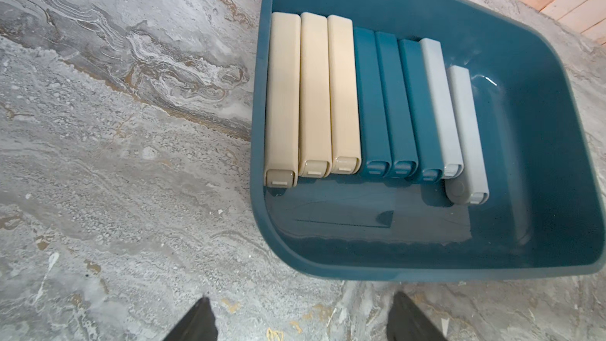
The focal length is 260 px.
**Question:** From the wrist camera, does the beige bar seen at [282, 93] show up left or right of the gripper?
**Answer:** Left.

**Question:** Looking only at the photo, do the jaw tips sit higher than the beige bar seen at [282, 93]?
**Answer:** No.

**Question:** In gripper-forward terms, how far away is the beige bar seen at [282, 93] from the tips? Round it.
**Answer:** About 6in.

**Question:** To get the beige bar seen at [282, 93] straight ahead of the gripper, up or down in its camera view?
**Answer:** Up.

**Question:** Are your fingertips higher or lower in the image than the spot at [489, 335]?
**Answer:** Higher.

